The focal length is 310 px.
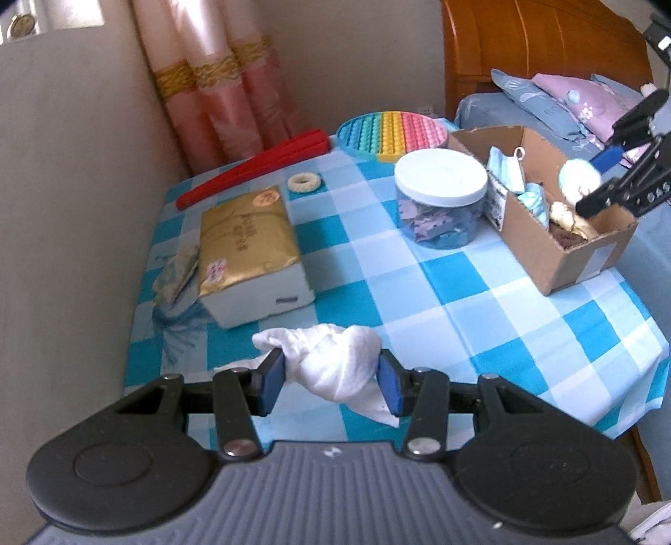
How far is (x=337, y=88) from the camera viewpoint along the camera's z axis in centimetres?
106.0

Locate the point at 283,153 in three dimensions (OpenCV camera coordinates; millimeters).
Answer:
(-82, -213, 487)

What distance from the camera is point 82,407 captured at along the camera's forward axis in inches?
7.65

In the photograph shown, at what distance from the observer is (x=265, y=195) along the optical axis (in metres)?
0.326

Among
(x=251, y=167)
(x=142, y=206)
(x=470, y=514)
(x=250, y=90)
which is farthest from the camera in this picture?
(x=250, y=90)

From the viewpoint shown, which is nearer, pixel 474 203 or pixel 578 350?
pixel 578 350

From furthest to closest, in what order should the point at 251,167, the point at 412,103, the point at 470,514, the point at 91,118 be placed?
1. the point at 412,103
2. the point at 251,167
3. the point at 91,118
4. the point at 470,514

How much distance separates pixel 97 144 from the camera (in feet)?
0.962

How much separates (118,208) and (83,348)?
20.7 centimetres

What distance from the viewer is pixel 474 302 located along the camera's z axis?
271 millimetres

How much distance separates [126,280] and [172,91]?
43.9 cm

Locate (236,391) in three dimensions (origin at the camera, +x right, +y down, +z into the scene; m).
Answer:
(-0.028, 0.033, 0.086)

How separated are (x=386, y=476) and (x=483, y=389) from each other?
4.8 centimetres

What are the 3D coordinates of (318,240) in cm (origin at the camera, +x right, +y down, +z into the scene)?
(-1.6, -4.8, 35.9)

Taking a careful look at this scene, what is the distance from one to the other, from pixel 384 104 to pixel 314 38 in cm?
40.8

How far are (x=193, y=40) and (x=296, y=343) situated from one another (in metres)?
0.575

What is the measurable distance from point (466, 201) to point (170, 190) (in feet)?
1.675

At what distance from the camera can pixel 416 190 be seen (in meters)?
0.281

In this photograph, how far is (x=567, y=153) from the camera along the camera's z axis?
2.084 ft

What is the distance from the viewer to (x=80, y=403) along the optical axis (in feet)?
0.636

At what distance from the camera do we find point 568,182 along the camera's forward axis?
0.208 m

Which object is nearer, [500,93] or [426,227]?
[426,227]

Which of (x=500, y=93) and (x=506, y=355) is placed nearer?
(x=506, y=355)
